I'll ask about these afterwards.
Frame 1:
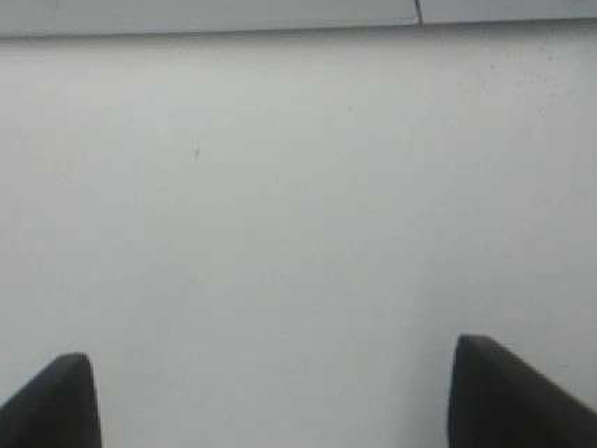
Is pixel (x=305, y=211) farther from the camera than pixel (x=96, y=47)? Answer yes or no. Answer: No
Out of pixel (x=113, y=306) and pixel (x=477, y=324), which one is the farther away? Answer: Pixel (x=113, y=306)
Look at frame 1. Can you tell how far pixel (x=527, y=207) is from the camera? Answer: Around 242 millimetres
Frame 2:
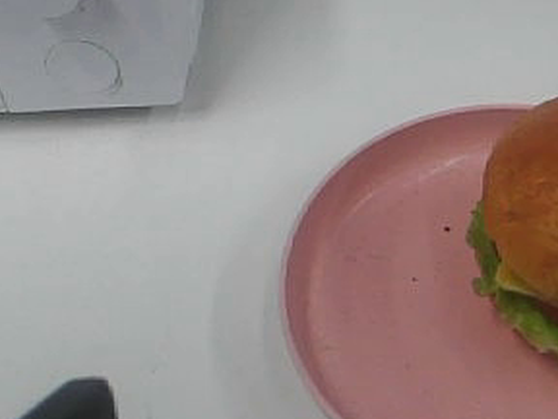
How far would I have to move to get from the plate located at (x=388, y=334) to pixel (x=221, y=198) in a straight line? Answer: Around 111 millimetres
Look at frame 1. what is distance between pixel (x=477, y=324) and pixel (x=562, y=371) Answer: Around 28 millimetres
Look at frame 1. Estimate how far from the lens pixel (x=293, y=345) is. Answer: Around 240 millimetres
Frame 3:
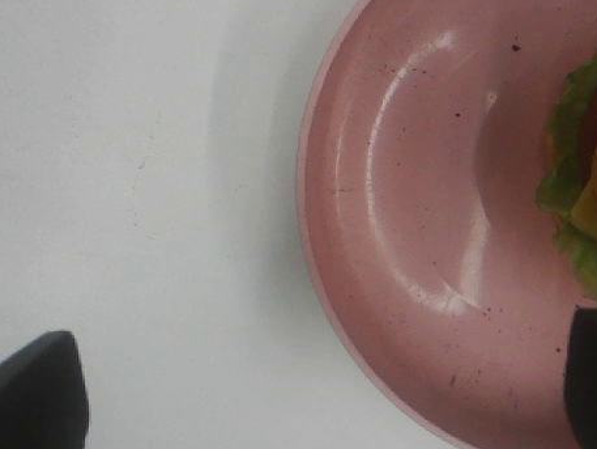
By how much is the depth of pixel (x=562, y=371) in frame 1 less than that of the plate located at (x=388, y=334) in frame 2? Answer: 180 millimetres
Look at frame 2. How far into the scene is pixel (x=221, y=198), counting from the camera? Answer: Around 460 millimetres
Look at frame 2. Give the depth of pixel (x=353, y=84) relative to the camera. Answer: Around 503 millimetres
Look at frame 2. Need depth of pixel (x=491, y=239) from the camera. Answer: Around 361 millimetres
